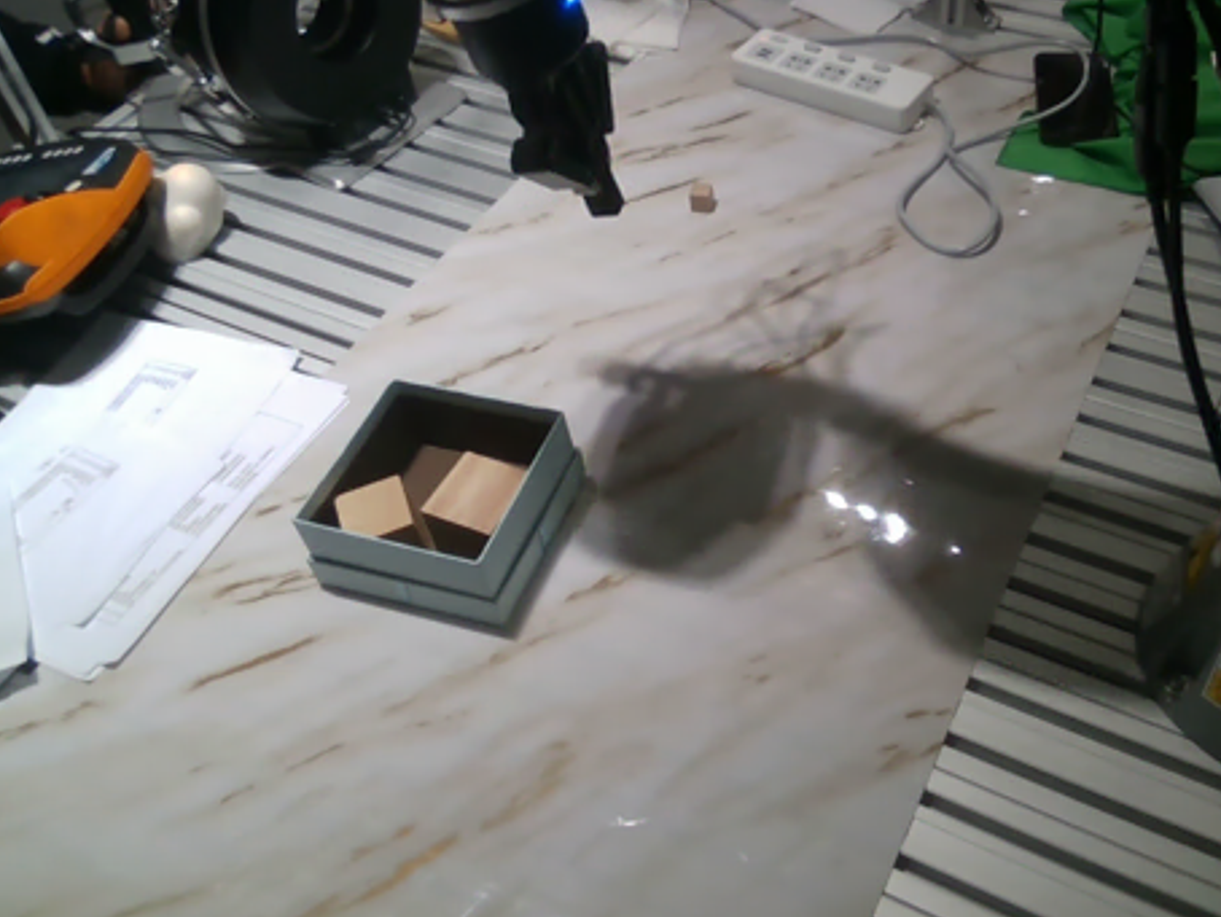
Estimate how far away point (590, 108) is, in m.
0.796
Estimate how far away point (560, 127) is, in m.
0.769
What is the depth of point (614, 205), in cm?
83.5
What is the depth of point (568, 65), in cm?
77.6
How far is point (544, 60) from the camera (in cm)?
72.7
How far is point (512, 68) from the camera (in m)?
0.728
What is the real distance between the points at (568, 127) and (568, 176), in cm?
3.1
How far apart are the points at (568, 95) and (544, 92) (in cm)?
1.7
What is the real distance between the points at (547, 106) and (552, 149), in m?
0.026
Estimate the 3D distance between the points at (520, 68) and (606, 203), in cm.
12.5
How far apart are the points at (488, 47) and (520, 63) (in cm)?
2.0
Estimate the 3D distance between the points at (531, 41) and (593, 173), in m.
0.109
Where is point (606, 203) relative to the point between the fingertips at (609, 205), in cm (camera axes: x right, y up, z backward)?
0.1, -0.2, 1.9
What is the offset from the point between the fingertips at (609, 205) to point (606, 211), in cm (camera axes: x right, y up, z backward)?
0.1, -0.7, 2.0
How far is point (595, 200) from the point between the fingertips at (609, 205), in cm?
2.6
